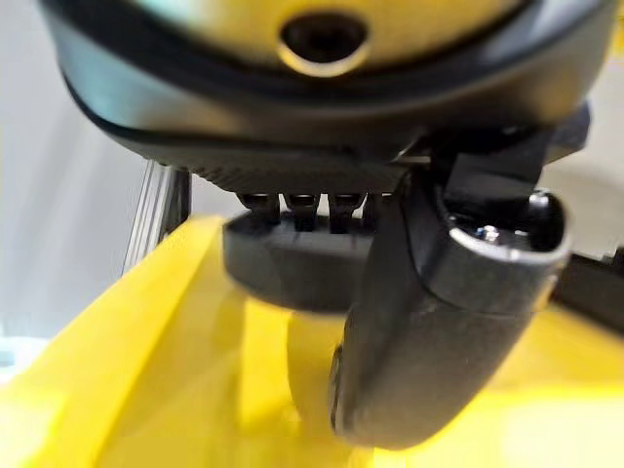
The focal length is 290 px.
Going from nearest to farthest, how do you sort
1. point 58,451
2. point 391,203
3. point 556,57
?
1. point 556,57
2. point 391,203
3. point 58,451

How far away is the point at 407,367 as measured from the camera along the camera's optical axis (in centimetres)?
7.0

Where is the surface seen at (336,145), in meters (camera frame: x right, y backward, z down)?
(0.002, -0.061, -0.021)

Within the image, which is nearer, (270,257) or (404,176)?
(404,176)

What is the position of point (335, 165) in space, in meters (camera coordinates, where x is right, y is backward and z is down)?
(0.002, -0.068, -0.019)

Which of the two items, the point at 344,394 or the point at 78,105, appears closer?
the point at 78,105

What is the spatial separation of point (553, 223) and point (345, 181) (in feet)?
0.152

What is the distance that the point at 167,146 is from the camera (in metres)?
0.063

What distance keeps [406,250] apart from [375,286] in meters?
0.014

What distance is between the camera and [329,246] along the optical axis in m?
0.136

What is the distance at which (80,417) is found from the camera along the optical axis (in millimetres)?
111

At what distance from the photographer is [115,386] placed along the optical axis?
12.7cm

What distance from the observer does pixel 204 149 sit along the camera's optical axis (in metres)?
0.063

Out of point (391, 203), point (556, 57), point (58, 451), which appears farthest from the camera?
point (58, 451)

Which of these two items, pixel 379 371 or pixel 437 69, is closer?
pixel 437 69

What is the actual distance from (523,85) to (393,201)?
0.030 metres

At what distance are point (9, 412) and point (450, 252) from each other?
6.19 inches

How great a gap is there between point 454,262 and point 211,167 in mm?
62

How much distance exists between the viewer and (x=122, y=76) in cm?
4.9

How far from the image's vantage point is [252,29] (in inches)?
1.68

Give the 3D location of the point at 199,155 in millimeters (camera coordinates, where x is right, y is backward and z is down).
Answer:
(-28, -66, -20)

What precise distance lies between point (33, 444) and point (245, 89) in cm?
13.3

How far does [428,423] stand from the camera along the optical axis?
7.9 cm
